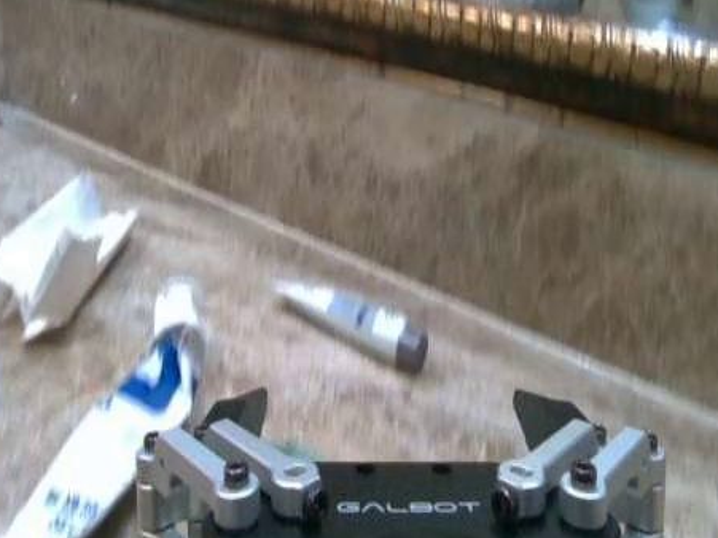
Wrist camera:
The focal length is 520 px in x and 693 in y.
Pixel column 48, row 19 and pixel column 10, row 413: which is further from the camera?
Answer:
Pixel column 48, row 19 is further away.
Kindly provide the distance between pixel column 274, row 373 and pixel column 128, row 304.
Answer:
Just about 11.5 cm.
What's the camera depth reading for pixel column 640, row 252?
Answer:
35.4 cm or so.
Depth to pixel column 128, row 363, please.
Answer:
Looks like 30.4 cm.
